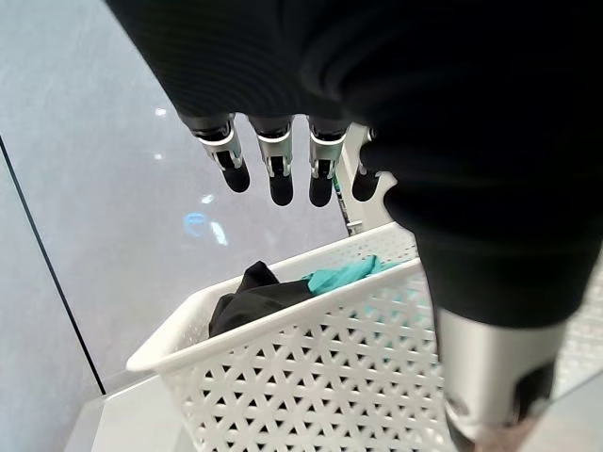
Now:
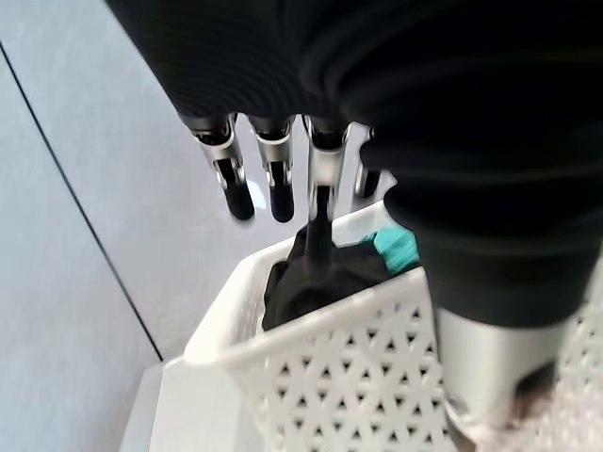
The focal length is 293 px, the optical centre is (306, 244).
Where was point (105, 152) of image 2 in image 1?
[69, 184]
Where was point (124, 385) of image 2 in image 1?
[61, 420]
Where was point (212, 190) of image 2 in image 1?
[173, 225]
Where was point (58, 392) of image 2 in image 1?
out of view
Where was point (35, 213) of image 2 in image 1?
out of view
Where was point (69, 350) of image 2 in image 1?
[6, 381]
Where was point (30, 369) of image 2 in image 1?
out of view
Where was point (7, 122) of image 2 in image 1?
out of view
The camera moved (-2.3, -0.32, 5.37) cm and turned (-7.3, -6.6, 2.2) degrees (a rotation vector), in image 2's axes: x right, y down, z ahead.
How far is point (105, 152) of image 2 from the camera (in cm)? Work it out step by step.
Match in image 1: (69, 184)
Lens distortion: small
Without the rotation = (69, 184) rotated by (7.3, 6.6, -2.2) degrees = (111, 159)
Shift in y = 159 - 152 = 7 px, too small to triangulate
Depth ~ 49.3 cm
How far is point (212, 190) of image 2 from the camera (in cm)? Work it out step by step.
Match in image 1: (173, 225)
Lens distortion: small
Without the rotation = (173, 225) rotated by (7.3, 6.6, -2.2) degrees = (209, 193)
Shift in x = 209 - 212 = -3 px, too small to triangulate
Depth ~ 55.0 cm
